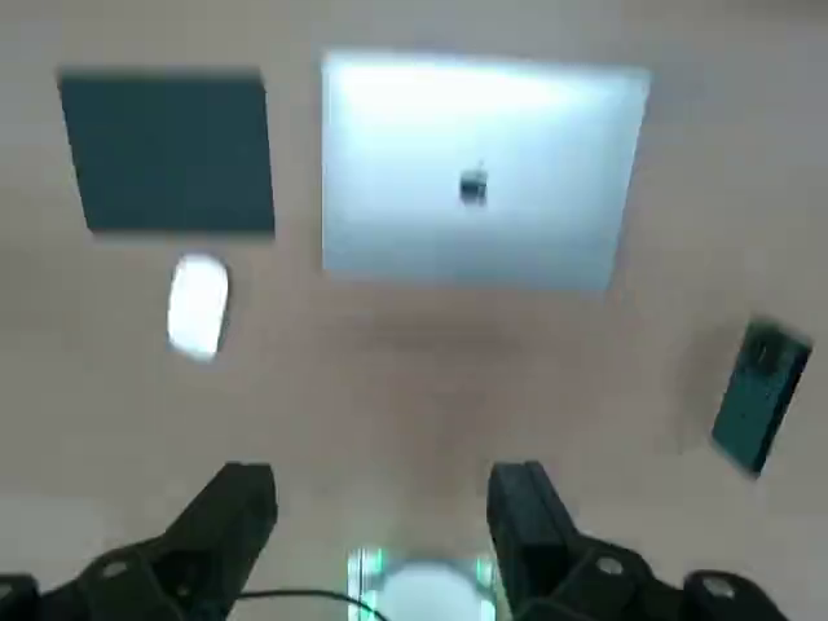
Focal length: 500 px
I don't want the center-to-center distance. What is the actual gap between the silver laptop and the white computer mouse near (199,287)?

104 mm

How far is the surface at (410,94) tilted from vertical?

89 deg

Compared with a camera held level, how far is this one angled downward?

71 deg

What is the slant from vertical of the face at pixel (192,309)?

89 deg

